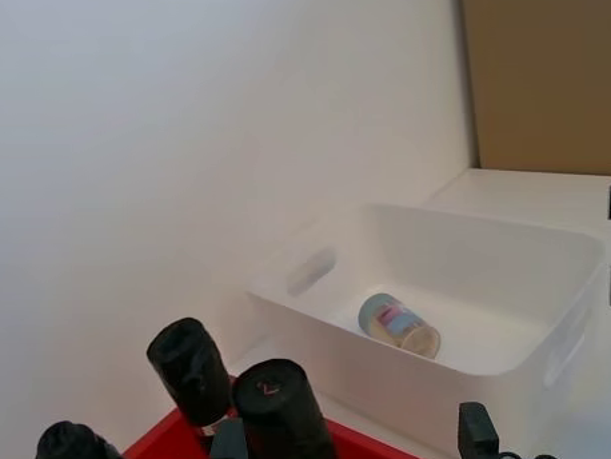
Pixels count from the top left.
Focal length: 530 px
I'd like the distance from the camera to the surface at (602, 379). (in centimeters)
around 43.4 centimeters
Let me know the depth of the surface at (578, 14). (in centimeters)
around 67.9 centimeters
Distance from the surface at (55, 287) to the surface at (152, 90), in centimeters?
around 19.6 centimeters
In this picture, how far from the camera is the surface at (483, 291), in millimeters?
around 540 millimeters
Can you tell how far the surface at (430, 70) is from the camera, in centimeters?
around 78.2 centimeters
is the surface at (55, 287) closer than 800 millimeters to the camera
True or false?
true
